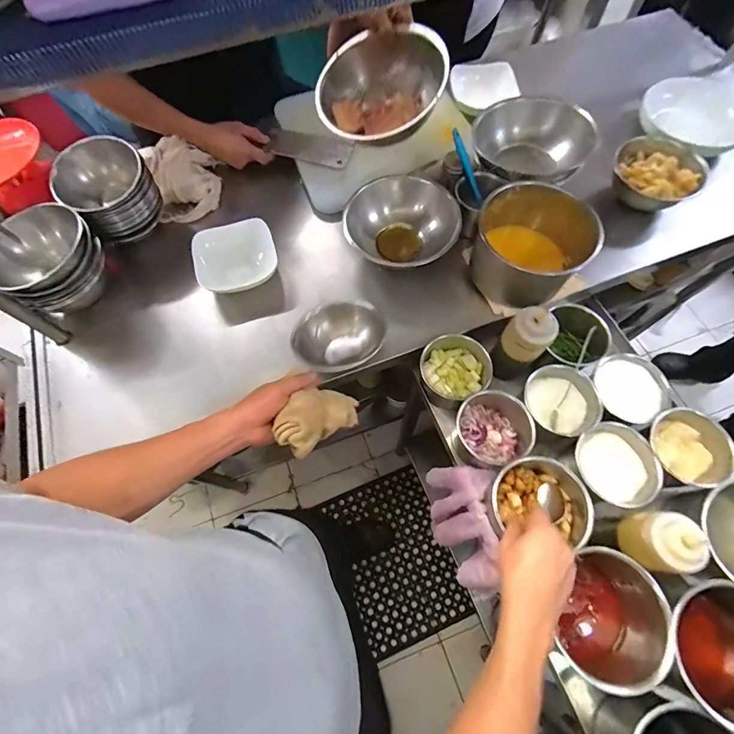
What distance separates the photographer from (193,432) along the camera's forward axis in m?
0.47

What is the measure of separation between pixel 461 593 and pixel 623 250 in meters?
1.07

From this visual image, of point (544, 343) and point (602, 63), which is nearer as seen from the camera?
point (544, 343)

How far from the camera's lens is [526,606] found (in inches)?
14.71

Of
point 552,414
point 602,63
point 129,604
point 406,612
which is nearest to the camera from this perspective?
point 129,604

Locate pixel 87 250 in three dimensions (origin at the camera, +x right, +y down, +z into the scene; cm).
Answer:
(-45.0, -18.8, 61.6)

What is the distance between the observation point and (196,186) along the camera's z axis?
776 mm

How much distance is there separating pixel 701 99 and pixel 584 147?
1.151ft

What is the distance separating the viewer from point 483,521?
598 millimetres

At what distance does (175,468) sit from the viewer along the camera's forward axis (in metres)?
0.44

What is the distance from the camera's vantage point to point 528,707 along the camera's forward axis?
1.077ft

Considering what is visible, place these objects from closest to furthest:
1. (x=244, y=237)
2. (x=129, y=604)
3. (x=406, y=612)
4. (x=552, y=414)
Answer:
(x=129, y=604) → (x=552, y=414) → (x=244, y=237) → (x=406, y=612)

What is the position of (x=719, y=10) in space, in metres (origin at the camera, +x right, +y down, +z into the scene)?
(1.256, -1.271, 1.363)

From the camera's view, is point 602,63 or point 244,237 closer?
point 244,237

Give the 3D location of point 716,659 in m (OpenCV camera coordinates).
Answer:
(0.469, 0.392, 0.512)

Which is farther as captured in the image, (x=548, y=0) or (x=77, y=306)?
(x=548, y=0)

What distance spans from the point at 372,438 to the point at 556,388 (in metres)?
0.84

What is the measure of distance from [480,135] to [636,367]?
1.786ft

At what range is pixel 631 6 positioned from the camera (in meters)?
1.44

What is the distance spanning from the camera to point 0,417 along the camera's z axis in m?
1.17

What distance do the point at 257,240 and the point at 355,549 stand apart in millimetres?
1011

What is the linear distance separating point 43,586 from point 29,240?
2.285ft

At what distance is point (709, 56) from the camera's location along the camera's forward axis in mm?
956
